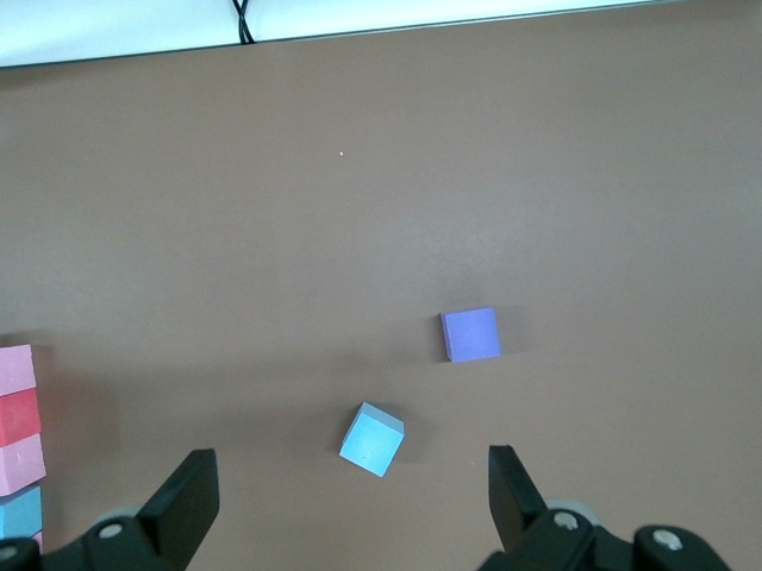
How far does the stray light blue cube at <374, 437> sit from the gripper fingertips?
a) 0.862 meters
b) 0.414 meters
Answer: b
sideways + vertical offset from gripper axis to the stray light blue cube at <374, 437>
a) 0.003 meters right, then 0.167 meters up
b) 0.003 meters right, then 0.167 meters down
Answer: b
